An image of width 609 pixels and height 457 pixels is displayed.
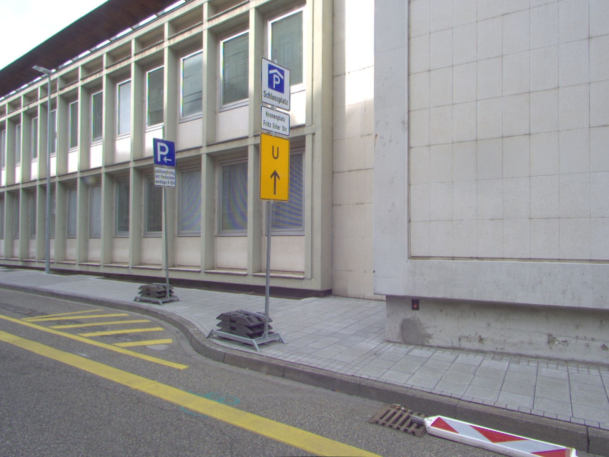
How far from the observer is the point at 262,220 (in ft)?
35.0

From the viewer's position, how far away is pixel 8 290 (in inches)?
487

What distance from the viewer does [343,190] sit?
9.40 metres

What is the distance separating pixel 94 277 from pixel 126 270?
5.71 feet

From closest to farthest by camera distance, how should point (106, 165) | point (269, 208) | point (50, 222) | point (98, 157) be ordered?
1. point (269, 208)
2. point (106, 165)
3. point (98, 157)
4. point (50, 222)

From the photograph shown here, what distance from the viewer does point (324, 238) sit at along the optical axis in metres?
9.21

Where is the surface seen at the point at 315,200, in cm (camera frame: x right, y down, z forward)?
(29, -67, 925)

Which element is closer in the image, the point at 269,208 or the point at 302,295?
the point at 302,295

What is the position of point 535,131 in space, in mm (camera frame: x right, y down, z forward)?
(2852, -1145, 4512)

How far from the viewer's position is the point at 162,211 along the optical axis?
48.3 ft

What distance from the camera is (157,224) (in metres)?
14.5

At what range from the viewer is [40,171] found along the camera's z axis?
1839cm

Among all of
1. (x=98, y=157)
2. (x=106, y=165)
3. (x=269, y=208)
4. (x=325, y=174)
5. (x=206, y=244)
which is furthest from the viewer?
(x=98, y=157)

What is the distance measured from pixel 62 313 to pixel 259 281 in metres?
4.47

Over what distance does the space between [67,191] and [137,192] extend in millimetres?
5813

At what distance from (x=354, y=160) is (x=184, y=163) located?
6359 mm

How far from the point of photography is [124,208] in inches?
604

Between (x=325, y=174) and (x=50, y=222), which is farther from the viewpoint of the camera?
(x=50, y=222)

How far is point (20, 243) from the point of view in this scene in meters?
20.3

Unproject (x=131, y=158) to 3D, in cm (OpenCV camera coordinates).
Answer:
(-630, -244, 1402)

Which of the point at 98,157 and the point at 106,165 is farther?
the point at 98,157

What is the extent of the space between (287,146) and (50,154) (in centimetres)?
1614

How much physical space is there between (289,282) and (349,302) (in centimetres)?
177
